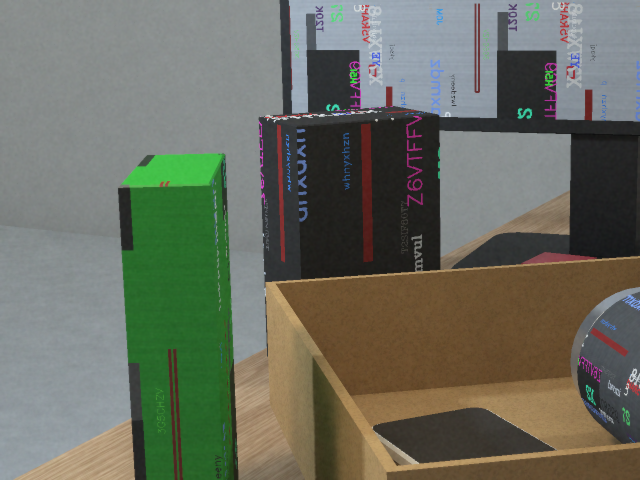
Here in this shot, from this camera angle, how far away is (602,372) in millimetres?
655

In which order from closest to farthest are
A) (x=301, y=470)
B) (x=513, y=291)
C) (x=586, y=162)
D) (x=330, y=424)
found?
(x=330, y=424), (x=301, y=470), (x=513, y=291), (x=586, y=162)

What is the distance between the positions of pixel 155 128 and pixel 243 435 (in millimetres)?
3715

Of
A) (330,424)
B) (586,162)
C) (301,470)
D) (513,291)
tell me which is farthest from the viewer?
(586,162)

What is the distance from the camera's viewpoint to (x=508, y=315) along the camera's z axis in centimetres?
79.4

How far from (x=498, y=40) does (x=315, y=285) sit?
1.315ft

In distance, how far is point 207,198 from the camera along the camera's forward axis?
0.528 m

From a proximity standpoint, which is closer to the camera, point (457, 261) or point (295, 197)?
point (295, 197)

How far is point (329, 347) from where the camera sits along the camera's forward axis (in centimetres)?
77.7

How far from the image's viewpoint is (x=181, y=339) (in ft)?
1.772

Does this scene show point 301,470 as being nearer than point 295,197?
Yes

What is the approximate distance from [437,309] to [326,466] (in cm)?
20.4

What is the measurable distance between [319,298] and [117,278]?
3.254 m

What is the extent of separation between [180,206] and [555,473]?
0.180 metres

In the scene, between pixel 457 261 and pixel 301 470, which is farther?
pixel 457 261

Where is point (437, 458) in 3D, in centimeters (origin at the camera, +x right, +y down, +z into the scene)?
(5.9, 11.0, 66.1)

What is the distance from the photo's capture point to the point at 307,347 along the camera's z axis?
0.635 m

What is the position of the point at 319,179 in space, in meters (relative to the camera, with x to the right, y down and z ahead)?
(0.000, -0.037, 0.800)

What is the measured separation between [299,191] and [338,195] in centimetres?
2.6

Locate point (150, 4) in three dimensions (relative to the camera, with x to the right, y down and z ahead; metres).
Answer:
(-0.553, -0.769, 4.294)

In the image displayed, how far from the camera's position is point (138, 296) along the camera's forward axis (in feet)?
1.760

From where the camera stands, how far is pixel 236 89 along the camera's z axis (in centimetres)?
418.4

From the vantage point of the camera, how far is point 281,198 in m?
0.822
